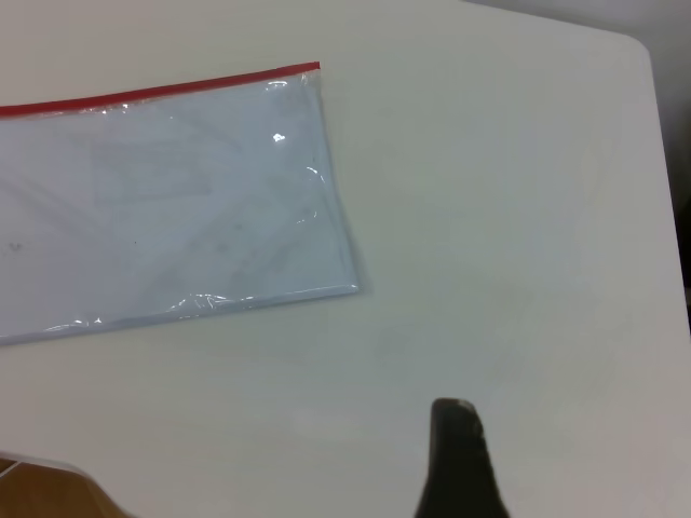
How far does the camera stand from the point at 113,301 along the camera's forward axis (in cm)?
49.7

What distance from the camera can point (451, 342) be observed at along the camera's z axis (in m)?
0.51

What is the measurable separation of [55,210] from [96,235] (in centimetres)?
4.1

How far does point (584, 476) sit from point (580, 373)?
78 mm

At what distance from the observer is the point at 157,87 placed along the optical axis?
1.989ft

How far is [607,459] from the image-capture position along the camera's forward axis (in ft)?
1.56

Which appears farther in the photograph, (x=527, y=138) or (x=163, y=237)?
(x=527, y=138)

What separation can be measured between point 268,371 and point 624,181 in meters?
0.37

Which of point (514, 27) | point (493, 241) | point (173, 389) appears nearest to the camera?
point (173, 389)

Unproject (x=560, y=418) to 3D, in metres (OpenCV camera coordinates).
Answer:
(0.163, 0.113, 0.487)

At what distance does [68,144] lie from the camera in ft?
1.86

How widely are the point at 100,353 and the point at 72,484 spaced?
90mm

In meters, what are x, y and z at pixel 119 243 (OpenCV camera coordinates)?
(-0.174, -0.017, 0.522)

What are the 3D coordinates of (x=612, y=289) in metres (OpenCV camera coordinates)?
(0.227, 0.021, 0.549)

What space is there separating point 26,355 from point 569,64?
57.4 cm

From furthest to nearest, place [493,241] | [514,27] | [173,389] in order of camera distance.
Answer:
1. [514,27]
2. [493,241]
3. [173,389]

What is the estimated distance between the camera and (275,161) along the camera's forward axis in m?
0.58

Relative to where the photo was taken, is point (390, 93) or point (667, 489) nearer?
point (667, 489)

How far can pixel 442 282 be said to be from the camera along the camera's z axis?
53.5 centimetres

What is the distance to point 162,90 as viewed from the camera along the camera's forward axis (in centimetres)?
60.5

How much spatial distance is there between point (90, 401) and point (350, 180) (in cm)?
27.6

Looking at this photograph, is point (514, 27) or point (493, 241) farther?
point (514, 27)

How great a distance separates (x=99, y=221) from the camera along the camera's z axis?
53.0 cm
